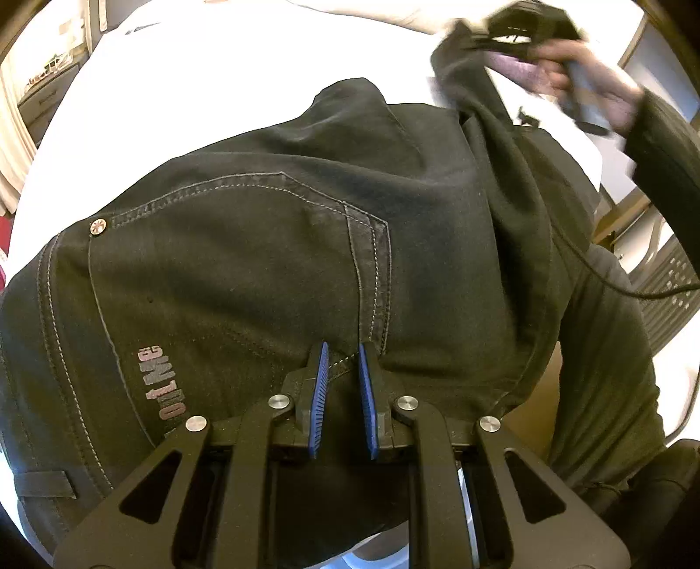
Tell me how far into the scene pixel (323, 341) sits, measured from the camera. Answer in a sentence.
Pixel (323, 341) has a depth from the camera of 5.2 in.
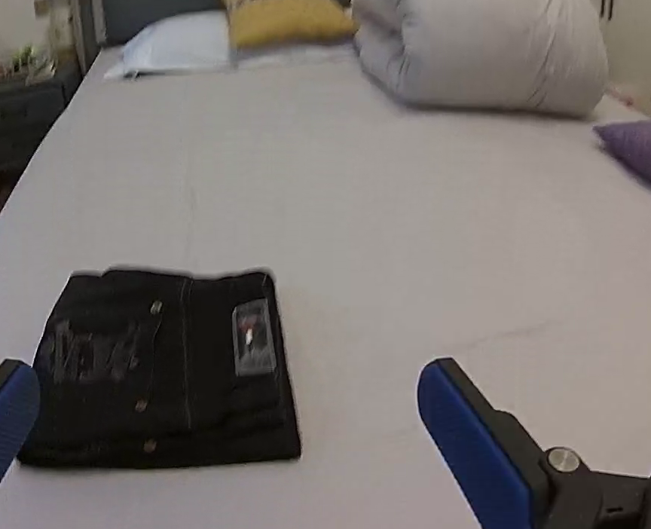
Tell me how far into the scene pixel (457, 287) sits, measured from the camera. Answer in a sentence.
Pixel (457, 287) has a depth from the camera of 23.0 in.
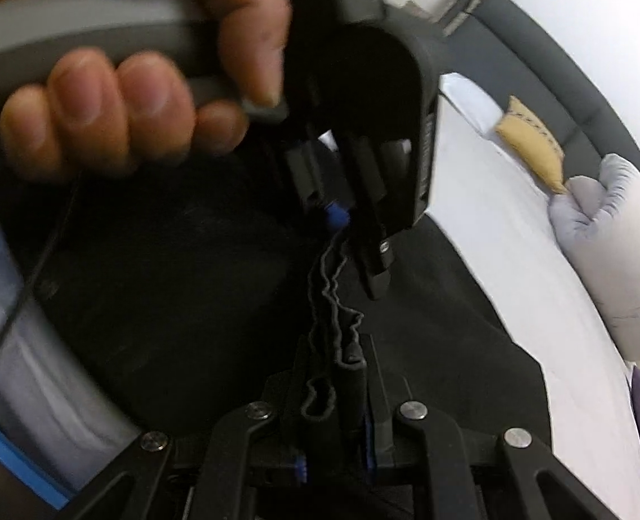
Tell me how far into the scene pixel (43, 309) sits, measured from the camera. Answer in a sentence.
Pixel (43, 309) has a depth from the camera of 4.7 in.
